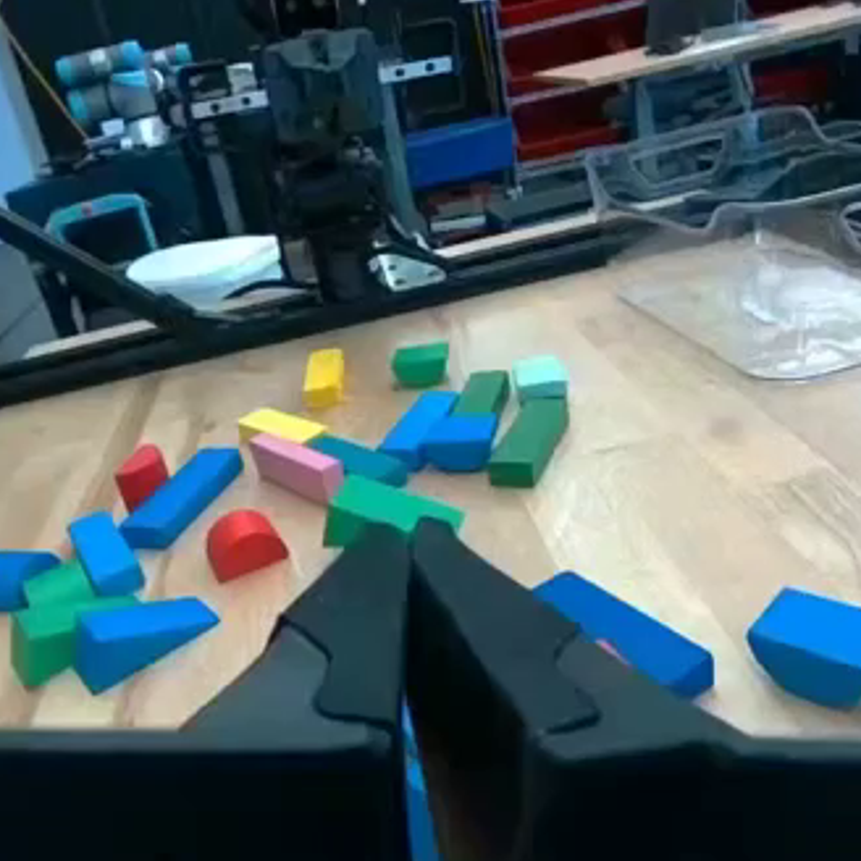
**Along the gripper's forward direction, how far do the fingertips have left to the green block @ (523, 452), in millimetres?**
313

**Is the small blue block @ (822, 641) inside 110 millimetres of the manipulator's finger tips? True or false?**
false

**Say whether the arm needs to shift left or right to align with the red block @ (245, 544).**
left

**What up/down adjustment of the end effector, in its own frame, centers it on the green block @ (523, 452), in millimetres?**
down by 122

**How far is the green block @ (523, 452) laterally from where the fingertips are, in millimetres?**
right by 91

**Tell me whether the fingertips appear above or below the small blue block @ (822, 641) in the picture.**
above

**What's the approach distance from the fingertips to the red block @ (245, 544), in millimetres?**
276

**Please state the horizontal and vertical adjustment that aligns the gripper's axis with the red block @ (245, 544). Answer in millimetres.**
left by 52; down by 156

